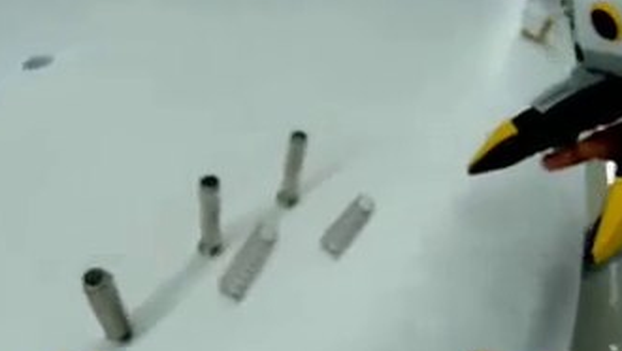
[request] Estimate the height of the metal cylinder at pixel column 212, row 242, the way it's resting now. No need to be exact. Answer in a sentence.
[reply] As it sits, the metal cylinder at pixel column 212, row 242 is 0.06 meters tall.
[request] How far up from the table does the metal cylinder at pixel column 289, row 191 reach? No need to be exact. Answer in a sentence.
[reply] In this pose, the height of the metal cylinder at pixel column 289, row 191 is 0.06 meters.
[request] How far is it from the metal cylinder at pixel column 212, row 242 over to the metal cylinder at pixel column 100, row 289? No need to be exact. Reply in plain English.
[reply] Straight-line distance, the metal cylinder at pixel column 212, row 242 to the metal cylinder at pixel column 100, row 289: 0.09 meters.
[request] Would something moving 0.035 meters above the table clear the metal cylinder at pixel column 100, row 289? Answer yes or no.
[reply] No.
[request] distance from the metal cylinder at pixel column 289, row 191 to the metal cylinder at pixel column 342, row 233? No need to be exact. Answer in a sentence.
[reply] The direct distance between the metal cylinder at pixel column 289, row 191 and the metal cylinder at pixel column 342, row 233 works out to 0.05 meters.
